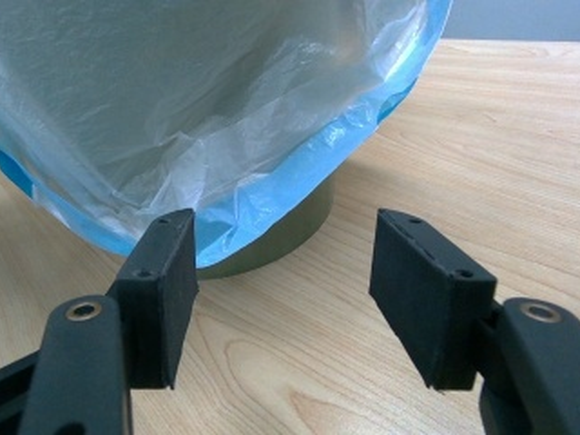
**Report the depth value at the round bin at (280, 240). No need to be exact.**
233 millimeters

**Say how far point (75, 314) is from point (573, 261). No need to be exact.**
228 millimeters

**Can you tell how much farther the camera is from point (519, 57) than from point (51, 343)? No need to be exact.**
386 millimeters

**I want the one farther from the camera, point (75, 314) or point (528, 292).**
point (528, 292)

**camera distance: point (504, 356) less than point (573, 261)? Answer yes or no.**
yes

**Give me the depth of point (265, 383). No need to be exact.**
174 millimeters

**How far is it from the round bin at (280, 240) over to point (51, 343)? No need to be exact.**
177 millimeters

